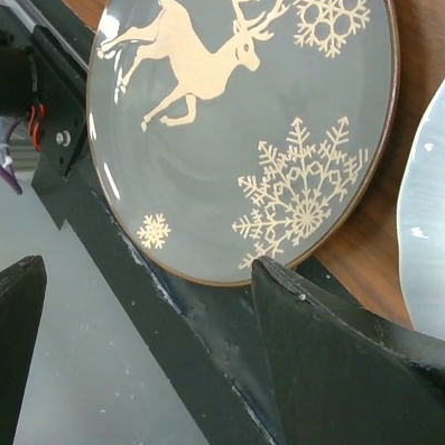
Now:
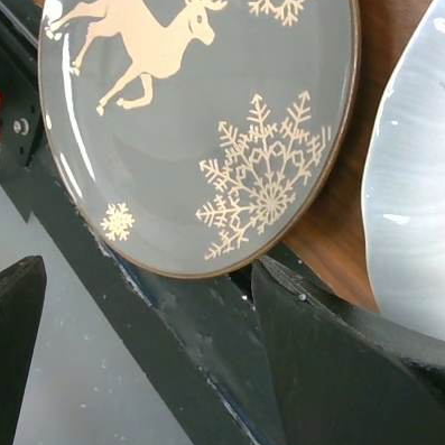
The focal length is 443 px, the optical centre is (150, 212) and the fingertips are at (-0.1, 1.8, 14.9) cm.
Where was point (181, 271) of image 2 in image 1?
[213, 279]
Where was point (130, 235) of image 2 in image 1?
[165, 244]
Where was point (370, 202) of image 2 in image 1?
[404, 218]
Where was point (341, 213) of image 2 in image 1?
[373, 231]
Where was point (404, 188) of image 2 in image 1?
[437, 205]
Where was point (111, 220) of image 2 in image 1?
[148, 229]
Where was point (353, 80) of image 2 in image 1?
[391, 107]
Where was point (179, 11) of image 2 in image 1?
[227, 40]
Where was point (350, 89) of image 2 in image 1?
[388, 115]
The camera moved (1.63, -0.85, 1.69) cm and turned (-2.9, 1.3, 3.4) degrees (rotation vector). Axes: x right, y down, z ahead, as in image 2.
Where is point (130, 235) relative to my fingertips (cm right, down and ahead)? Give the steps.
In image 1: (165, 244)
Lens distortion: small
Corrected for the turn = (165, 244) rotated by (2.9, -1.3, -3.4) degrees = (156, 221)
Disparity in x = 156 - 130 = 26 px
Pixels from centre = 156 - 150 = 6 px
Depth = (focal length × move right - pixels from centre × move ahead) / disparity = (443 × 1.63 - 6 × 1.69) / 26 = (722.09 - 10.14) / 26 = 711.95 / 26 = 27.4 cm
Right of the camera = (x - centre x) × depth / focal length = (130 - 150) × 27.4 / 443 = -1.2 cm
Down from the camera = (y - centre y) × depth / focal length = (235 - 212) × 27.4 / 443 = 1.4 cm
Offset = (right, down, depth) - fingertips = (-1.2, 1.4, 27.4) - (-0.1, 1.8, 14.9) = (-1.1, -0.4, 12.5) cm
Would the fingertips close on that exact spot? no
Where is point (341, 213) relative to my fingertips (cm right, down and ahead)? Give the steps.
In image 1: (373, 231)
Lens distortion: small
Corrected for the turn = (373, 231) rotated by (2.9, -1.3, -3.4) degrees = (361, 196)
Disparity in x = 361 - 341 = 20 px
Pixels from centre = 361 - 150 = 211 px
Depth = (focal length × move right - pixels from centre × move ahead) / disparity = (443 × 1.63 - 211 × 1.69) / 20 = (722.09 - 356.59) / 20 = 365.5 / 20 = 18.3 cm
Right of the camera = (x - centre x) × depth / focal length = (341 - 150) × 18.3 / 443 = 7.9 cm
Down from the camera = (y - centre y) × depth / focal length = (213 - 212) × 18.3 / 443 = 0.0 cm
Offset = (right, down, depth) - fingertips = (7.9, 0.0, 18.3) - (-0.1, 1.8, 14.9) = (8.0, -1.8, 3.4) cm
Would the fingertips close on that exact spot? no
